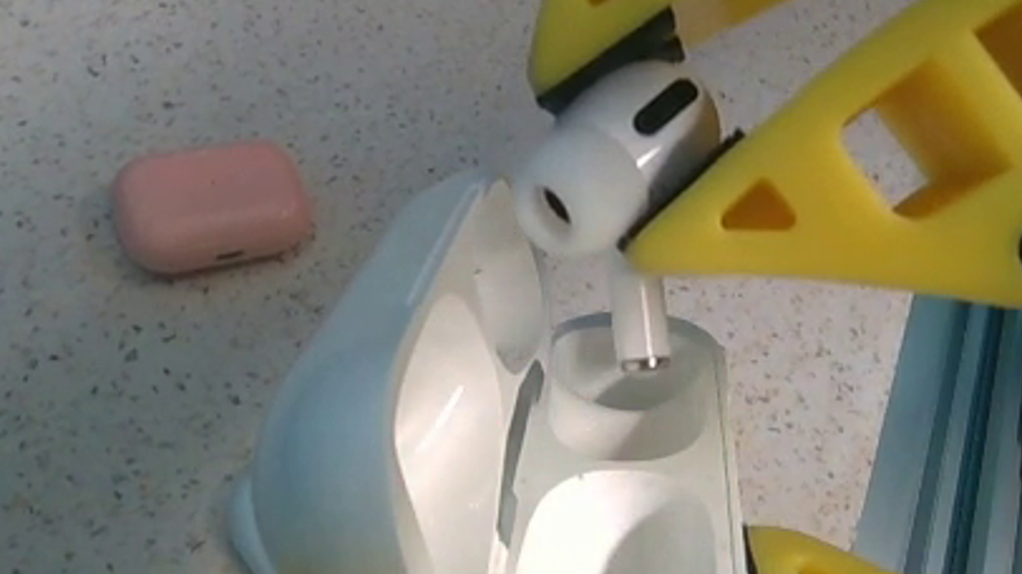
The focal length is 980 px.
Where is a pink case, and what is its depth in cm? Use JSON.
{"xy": [212, 205], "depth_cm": 31.5}
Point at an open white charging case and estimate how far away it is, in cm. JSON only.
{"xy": [610, 570], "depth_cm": 7.8}
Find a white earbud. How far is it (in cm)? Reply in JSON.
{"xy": [610, 159], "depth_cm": 8.8}
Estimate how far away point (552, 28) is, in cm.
9.0
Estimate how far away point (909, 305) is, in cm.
39.9
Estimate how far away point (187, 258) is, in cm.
31.0
